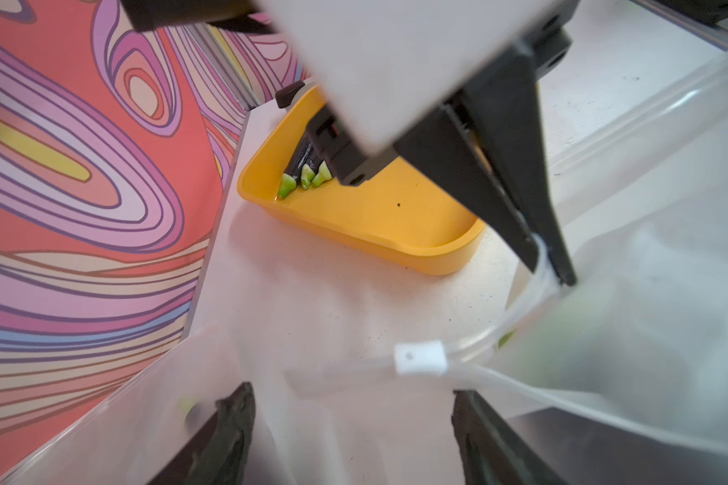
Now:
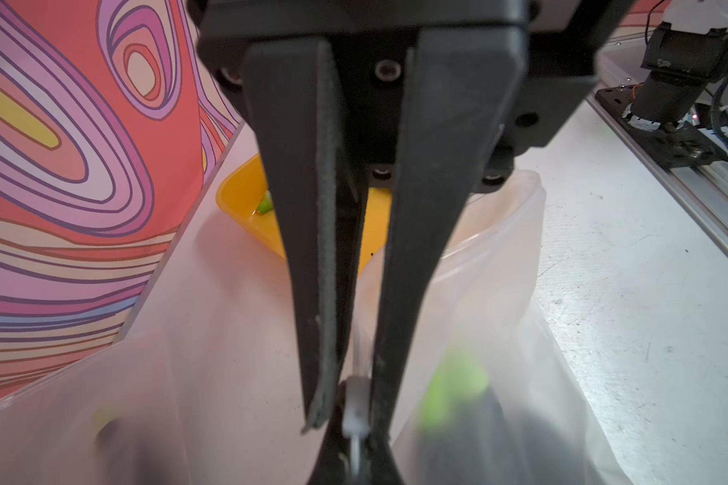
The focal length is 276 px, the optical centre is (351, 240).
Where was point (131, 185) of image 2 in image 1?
[160, 202]
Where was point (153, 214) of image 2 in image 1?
[186, 225]
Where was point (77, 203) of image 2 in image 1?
[118, 227]
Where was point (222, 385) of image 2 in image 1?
[283, 357]
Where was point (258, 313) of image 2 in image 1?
[301, 286]
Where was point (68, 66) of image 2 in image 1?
[79, 102]
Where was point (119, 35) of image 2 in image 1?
[116, 63]
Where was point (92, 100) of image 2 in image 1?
[107, 129]
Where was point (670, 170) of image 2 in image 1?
[716, 24]
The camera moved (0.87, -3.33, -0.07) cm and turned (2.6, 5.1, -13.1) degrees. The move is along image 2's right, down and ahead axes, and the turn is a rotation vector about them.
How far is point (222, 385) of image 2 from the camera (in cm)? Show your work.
Same point in image 1: (283, 357)
Lens distortion: small, but non-square pixels can throw off triangulation
Estimated depth ≈ 29.7 cm
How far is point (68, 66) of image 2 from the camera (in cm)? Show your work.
Same point in image 1: (79, 102)
Lens distortion: small, but non-square pixels can throw off triangulation
Estimated depth ≈ 35.3 cm
